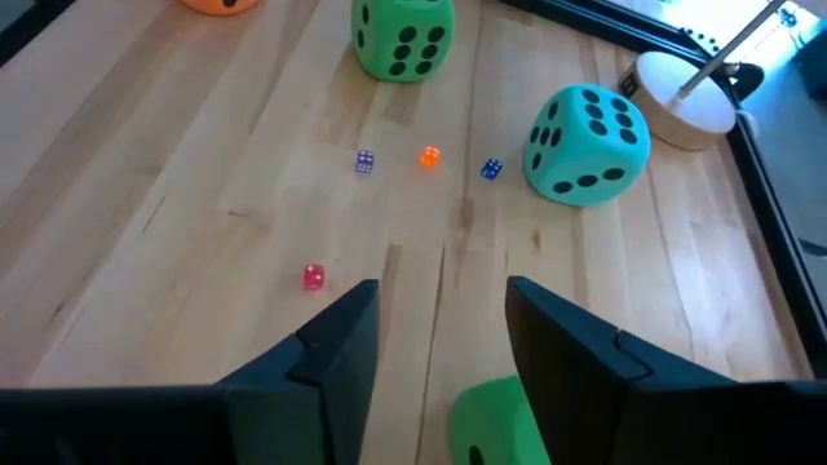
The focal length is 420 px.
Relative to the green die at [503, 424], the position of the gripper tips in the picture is higher.
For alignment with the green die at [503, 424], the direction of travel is right.
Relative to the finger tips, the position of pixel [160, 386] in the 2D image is lower.
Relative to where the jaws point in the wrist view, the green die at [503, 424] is 110mm down.
